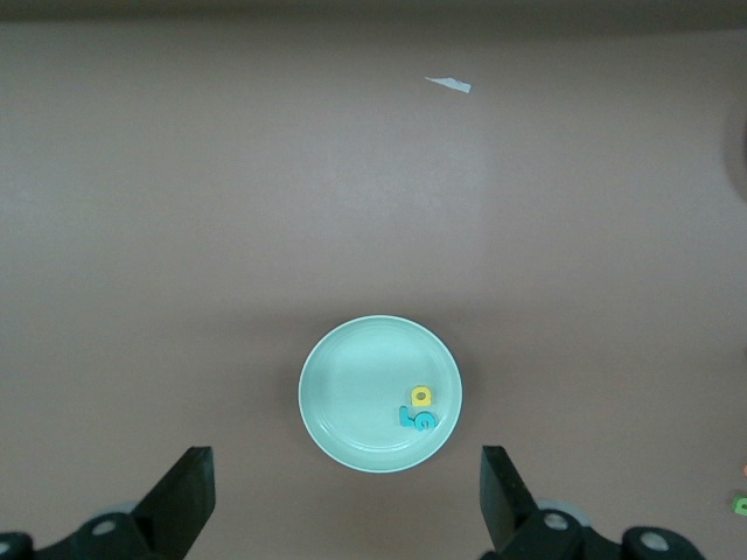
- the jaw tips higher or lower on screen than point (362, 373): Lower.
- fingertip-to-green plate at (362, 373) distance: 15.9 inches.
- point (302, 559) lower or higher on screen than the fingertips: Lower.
